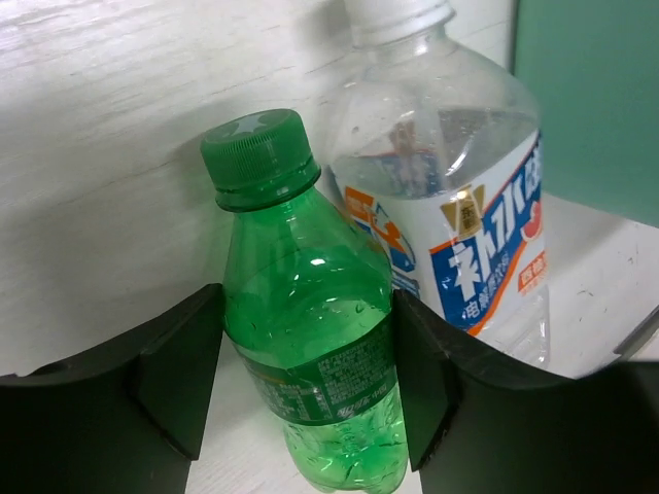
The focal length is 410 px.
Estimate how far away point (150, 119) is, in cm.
12.6
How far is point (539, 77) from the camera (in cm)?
19.2
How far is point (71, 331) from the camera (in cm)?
13.5
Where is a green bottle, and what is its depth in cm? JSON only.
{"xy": [300, 279], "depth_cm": 11.5}
